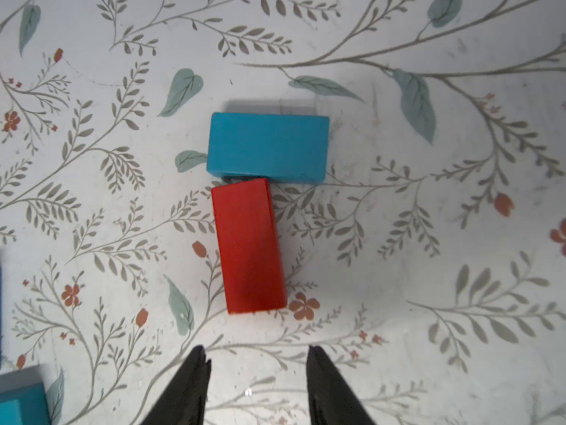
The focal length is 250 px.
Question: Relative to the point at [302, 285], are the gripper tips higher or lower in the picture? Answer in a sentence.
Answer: In the picture, the gripper tips appear lower than the point at [302, 285].

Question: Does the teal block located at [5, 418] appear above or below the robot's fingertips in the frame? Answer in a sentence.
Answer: The teal block located at [5, 418] appears below the robot's fingertips in the frame.

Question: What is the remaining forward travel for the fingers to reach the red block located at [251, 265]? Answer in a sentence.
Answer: The approach-axis offset between the TCP and the red block located at [251, 265] is 3.7 centimeters.

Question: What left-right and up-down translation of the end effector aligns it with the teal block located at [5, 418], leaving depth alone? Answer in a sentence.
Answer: Before approaching the teal block located at [5, 418], the arm must first move 14.0 centimeters to the left and 6.6 centimeters down.

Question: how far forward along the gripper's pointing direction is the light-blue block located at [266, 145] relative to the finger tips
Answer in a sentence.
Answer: Moving straight along its axis, the tool tip reaches the level of the light-blue block located at [266, 145] after 6.3 centimeters.

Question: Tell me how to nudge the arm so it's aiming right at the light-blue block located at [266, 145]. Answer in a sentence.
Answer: Along its own axes, the gripper should go toward the light-blue block located at [266, 145] by 0.2 centimeters to the right and 6.2 centimeters up.

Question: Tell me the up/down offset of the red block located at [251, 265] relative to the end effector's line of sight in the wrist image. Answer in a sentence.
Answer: In the tool frame, the up-or-down offset from the tool line to the red block located at [251, 265] is 1.4 centimeters up.

